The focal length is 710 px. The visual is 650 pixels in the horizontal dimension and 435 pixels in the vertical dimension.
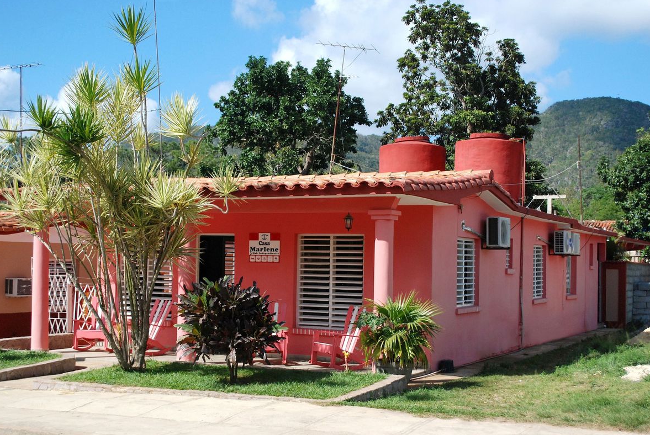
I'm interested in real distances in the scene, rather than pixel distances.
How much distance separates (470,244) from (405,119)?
51.6 feet

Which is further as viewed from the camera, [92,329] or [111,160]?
[92,329]

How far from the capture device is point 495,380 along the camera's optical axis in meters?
10.2

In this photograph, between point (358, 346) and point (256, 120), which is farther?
point (256, 120)

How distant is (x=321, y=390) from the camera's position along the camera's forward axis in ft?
27.6

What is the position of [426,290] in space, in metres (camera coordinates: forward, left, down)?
(10.69, -1.53, 1.10)

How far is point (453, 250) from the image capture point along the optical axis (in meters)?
11.5

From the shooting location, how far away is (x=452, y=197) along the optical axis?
33.8 ft

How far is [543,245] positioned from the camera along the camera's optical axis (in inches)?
631

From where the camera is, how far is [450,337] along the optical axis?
11.3 meters

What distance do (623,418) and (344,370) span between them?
13.1ft

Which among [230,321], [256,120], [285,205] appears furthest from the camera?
[256,120]

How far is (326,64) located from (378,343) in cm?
1842

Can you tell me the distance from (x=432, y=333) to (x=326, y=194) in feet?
7.85

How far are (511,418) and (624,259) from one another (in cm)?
1849

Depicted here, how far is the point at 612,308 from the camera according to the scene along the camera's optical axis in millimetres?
20095

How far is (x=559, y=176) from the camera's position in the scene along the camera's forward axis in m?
65.0

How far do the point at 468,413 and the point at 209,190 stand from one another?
4692mm

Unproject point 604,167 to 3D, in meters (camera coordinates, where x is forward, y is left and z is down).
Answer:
(21.85, -8.63, -1.54)

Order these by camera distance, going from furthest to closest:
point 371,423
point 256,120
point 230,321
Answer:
point 256,120 > point 230,321 > point 371,423

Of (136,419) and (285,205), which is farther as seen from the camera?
(285,205)

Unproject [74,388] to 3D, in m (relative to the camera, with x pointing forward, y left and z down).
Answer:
(8.78, 3.12, 2.13)

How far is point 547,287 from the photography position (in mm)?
16129
